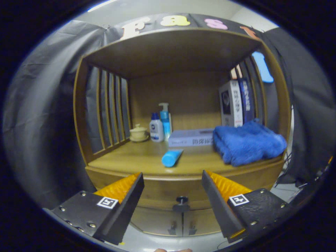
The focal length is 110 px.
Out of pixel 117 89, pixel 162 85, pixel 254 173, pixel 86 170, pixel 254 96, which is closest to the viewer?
pixel 254 173

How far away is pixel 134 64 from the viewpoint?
37.9 centimetres

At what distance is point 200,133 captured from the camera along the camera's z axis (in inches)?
16.58

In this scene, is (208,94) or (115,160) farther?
(208,94)

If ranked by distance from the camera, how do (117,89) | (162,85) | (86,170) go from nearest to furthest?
(86,170), (117,89), (162,85)

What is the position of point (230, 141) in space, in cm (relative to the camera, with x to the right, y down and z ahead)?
(13.1, 3.6, 21.3)

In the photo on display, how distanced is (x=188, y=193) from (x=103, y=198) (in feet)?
0.597

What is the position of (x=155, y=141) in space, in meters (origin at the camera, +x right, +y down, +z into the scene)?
(-0.050, 0.073, 0.465)

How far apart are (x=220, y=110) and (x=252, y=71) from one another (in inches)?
10.60

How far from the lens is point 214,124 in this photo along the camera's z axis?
0.512 metres

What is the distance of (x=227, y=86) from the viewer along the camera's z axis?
14.27 inches

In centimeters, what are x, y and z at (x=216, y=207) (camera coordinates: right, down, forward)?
(4.1, 8.0, 6.7)

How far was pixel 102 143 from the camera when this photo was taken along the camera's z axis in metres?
0.347

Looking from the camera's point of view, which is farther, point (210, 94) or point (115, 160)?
point (210, 94)

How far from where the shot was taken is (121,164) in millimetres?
260

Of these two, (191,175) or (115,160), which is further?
(115,160)

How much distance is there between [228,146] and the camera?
8.04 inches

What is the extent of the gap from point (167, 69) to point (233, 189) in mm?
534

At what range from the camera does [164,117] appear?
1.527 feet

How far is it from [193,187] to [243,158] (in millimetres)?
115

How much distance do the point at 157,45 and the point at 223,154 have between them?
380 mm

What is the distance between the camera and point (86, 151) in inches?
10.17

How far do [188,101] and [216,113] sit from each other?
145 mm
